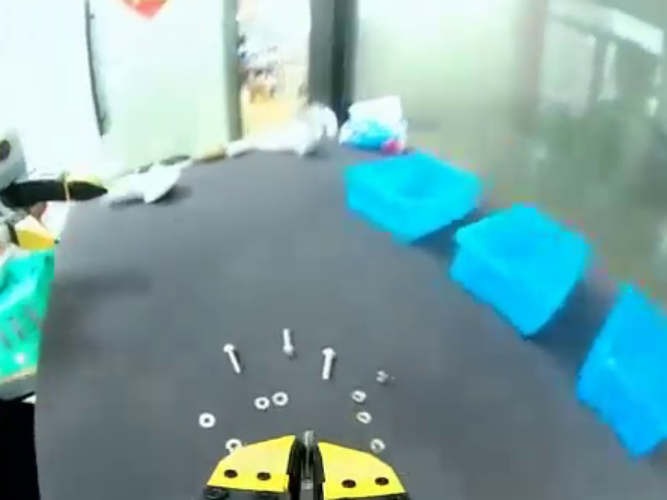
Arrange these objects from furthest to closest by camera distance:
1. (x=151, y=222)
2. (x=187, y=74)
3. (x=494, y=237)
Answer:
(x=187, y=74) → (x=151, y=222) → (x=494, y=237)

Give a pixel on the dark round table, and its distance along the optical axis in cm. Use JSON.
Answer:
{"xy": [160, 295], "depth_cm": 27.1}

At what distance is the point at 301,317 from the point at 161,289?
0.144m

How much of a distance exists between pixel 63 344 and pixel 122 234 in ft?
0.626

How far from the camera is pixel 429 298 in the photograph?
290 mm

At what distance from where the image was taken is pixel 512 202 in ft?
1.712

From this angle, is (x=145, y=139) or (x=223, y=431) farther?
(x=145, y=139)

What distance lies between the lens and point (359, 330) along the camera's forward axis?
9.98 inches

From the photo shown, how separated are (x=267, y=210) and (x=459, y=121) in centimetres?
42.3

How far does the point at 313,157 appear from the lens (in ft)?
1.981

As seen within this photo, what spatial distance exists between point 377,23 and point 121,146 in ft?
4.632

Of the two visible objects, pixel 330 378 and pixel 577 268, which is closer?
pixel 330 378

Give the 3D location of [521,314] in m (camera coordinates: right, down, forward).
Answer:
(0.175, 0.053, 0.255)

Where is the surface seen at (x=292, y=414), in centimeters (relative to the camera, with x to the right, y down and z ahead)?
(-2.6, 10.7, 18.7)

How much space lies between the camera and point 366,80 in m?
0.743

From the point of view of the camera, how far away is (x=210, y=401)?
18.9 cm

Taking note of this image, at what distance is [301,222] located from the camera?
0.393m

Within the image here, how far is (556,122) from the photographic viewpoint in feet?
1.293
